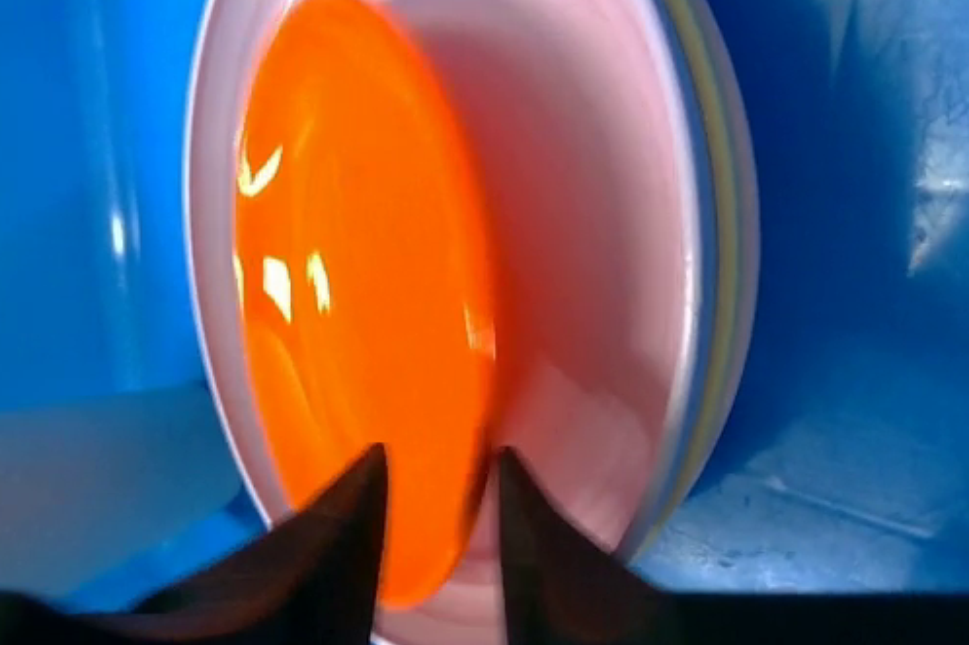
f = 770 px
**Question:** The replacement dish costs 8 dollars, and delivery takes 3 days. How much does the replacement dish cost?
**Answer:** The replacement dish costs 8 dollars.

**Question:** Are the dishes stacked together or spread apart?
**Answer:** They are stacked together.

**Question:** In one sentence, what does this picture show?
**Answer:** A close-up from a gripper's camera shows a shiny orange dish resting on a stack of paler dishes, with blue surfaces around them.

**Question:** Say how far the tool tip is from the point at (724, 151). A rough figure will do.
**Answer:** Approx. 75 millimetres

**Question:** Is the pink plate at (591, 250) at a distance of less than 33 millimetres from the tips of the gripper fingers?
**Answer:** No

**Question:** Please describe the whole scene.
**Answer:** A glossy orange dish sits on top of a pale pinkish dish, with more rims, including a yellowish one, visible underneath. Bright blue surfaces surround the stack, with light reflecting off parts of them. Two dark, blurry gripper fingers reach in from the bottom edge.

